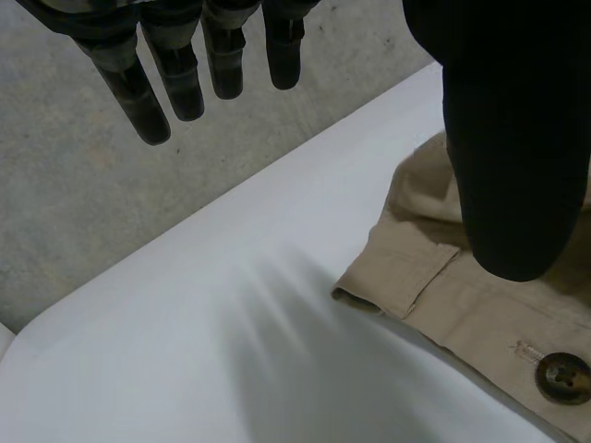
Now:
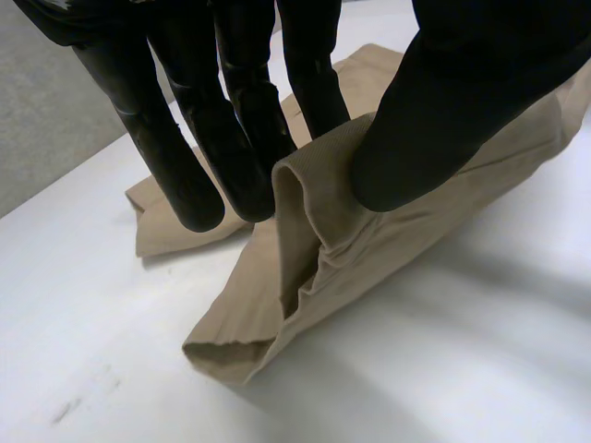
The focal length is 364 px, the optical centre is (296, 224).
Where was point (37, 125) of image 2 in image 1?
[219, 122]
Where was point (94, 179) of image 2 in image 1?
[277, 188]
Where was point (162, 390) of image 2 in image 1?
out of view
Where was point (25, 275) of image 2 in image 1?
[187, 310]
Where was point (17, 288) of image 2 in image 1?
[175, 328]
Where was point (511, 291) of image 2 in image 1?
out of view
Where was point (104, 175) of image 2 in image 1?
[291, 183]
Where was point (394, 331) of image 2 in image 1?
out of view
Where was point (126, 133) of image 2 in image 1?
[312, 138]
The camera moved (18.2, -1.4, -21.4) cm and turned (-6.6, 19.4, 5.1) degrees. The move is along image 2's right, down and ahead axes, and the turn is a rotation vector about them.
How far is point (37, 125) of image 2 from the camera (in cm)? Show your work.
In image 1: (219, 122)
Lens distortion: small
With the camera's turn undone = (219, 122) rotated by (6.6, -19.4, -5.1) degrees = (54, 70)
Shift in y = 70 - 125 = -55 px
Pixels from centre = 70 - 224 = -154 px
Depth = (focal length · move down - pixels from centre · move ahead) / shift = (364 · (-1.4) - (-154) · (-21.4)) / (-55) = (-509.6 - 3295.6) / (-55) = -3805.2 / (-55) = 69.2 cm
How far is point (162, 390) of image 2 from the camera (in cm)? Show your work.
In image 1: out of view, so can't triangulate
Depth by eye ≈ 32.6 cm
